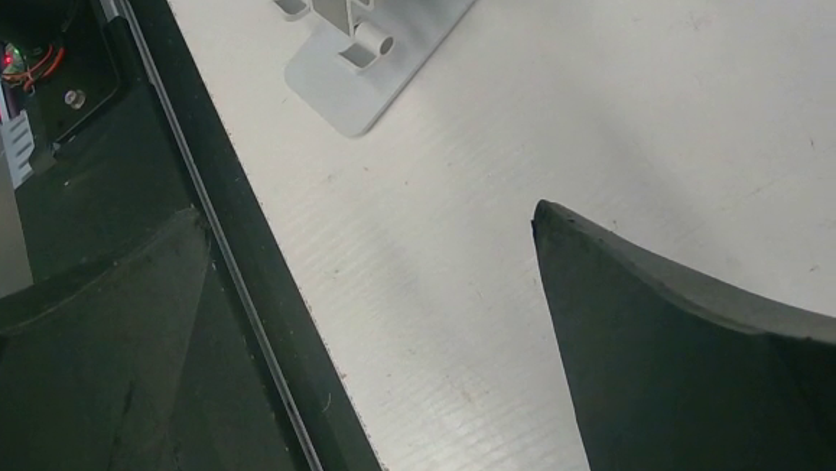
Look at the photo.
Operator: Estimate the camera's range to the black strip near <327, 412>. Use cm.
Robot: From the lens, the black strip near <327, 412> is about 26.6 cm away.
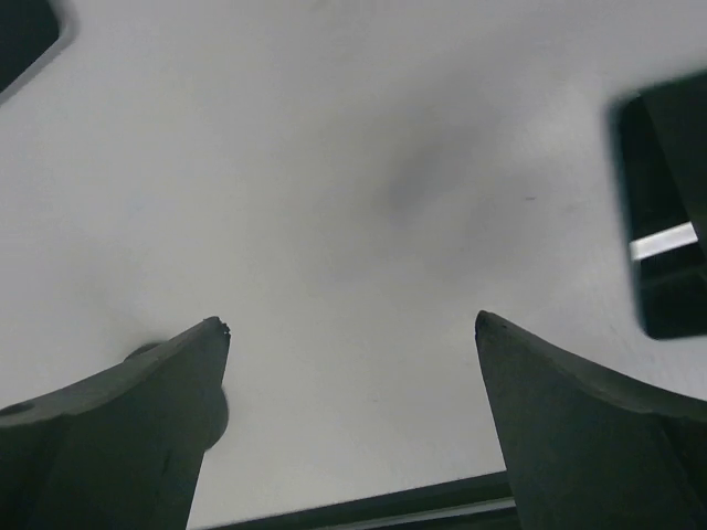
Operator: Estimate the camera's range to the phone near <658, 122>. Use cm.
Robot: From the lens, the phone near <658, 122> is about 22.7 cm away.
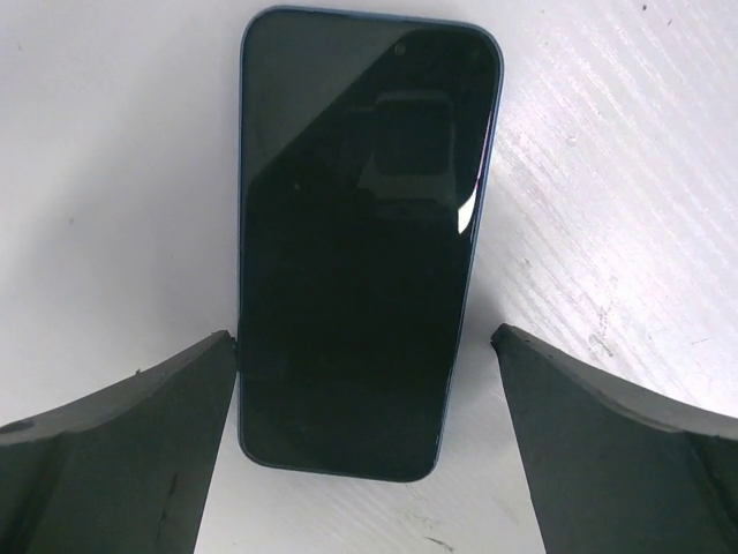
Operator: Estimate the camera's range to the phone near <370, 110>. Use cm.
Robot: From the lens, the phone is about 12.3 cm away.
